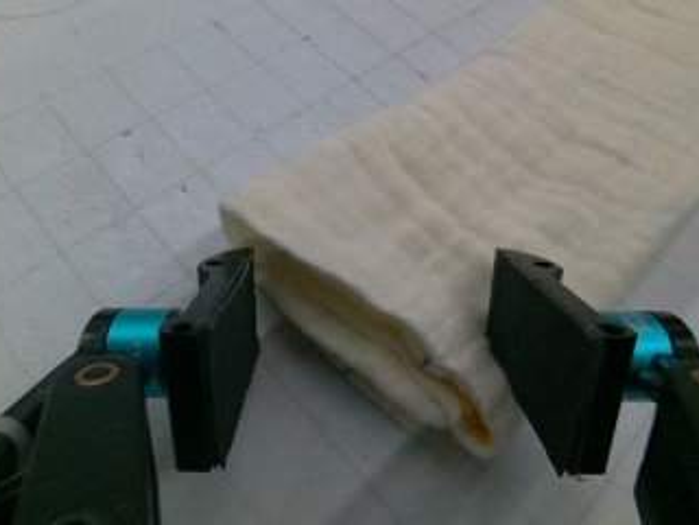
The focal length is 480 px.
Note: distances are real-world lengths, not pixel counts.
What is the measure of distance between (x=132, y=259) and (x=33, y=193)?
3.3 cm

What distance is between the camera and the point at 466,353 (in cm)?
8.9

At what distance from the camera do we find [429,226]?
10.4 cm

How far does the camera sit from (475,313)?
9.5cm

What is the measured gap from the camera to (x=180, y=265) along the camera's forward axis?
0.113 m

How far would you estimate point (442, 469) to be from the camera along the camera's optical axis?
0.100 meters

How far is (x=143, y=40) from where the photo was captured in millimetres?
147

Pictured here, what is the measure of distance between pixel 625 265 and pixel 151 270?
0.365ft

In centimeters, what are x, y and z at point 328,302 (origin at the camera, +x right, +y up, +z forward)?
(-0.4, -0.8, 9.4)

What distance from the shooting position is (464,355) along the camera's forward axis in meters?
0.089

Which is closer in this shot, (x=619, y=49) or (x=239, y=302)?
(x=239, y=302)

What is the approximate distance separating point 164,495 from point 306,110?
0.353ft

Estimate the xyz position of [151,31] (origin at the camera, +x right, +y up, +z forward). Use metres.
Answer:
(-0.064, 0.074, 0.149)

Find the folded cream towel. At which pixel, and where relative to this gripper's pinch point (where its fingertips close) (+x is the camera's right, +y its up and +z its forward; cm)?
(477, 206), offset (2.5, 2.0, -0.1)

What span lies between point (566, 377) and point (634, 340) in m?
0.011

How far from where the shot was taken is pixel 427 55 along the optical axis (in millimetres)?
161

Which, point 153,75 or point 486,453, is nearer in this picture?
point 486,453

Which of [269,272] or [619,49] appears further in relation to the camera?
[619,49]
